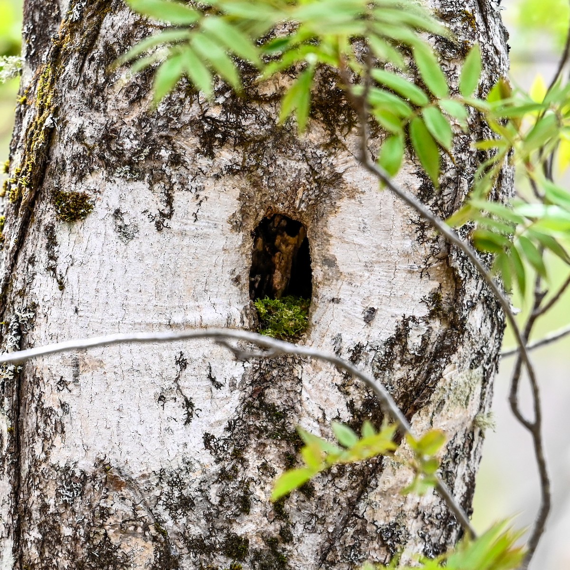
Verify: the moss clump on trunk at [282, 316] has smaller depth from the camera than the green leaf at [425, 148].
Nope

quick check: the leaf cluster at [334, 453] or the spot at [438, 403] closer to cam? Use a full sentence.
The leaf cluster at [334, 453] and the spot at [438, 403] differ in depth, and the closer of them is the leaf cluster at [334, 453].

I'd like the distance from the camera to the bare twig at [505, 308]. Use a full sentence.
Seen from the camera, the bare twig at [505, 308] lies at a depth of 536 millimetres.

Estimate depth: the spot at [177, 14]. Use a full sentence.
The camera is separated from the spot at [177, 14] by 485 millimetres.

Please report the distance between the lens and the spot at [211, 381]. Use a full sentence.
The spot at [211, 381] appears at a camera distance of 707 millimetres.

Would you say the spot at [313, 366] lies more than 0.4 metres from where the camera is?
Yep

